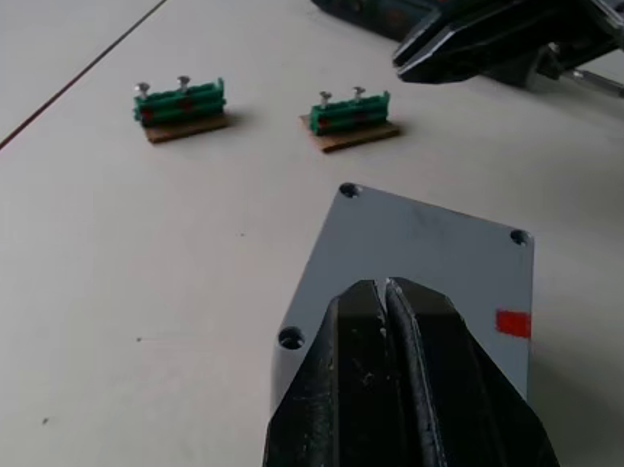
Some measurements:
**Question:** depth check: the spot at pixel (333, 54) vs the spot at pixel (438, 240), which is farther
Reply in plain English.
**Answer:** Depth comparison of the spot at pixel (333, 54) and the spot at pixel (438, 240): the farther is the spot at pixel (333, 54).

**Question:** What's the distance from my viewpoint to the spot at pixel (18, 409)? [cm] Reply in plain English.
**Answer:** The camera sees the spot at pixel (18, 409) at a depth of 19.6cm.

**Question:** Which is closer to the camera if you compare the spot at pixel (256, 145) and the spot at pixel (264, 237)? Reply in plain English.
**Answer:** Looking at the spot at pixel (256, 145) and the spot at pixel (264, 237), the camera sits closer to the spot at pixel (264, 237).

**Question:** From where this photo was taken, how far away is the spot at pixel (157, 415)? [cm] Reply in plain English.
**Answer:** Measured from the camera, the spot at pixel (157, 415) is 19.9cm away.

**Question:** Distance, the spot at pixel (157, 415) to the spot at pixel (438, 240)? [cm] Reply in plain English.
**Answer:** The spot at pixel (438, 240) lies at a distance from the spot at pixel (157, 415) of about 11.4cm.

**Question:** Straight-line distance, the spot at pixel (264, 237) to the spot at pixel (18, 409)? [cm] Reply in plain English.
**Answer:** The 3D distance between the spot at pixel (264, 237) and the spot at pixel (18, 409) comes to 12.0cm.

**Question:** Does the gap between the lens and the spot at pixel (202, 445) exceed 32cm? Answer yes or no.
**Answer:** no

